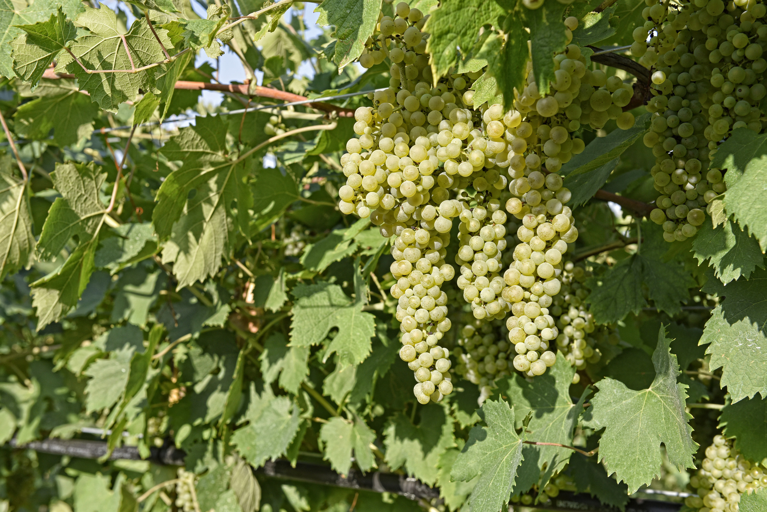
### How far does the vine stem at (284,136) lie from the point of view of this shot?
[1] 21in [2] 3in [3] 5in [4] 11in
1

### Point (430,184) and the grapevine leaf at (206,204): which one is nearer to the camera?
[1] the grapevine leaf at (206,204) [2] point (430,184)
2

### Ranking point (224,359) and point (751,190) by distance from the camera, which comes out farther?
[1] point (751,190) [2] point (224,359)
2

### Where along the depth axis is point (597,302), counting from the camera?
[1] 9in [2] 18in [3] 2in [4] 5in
2

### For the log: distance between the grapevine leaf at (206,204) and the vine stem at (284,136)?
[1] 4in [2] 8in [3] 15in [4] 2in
1

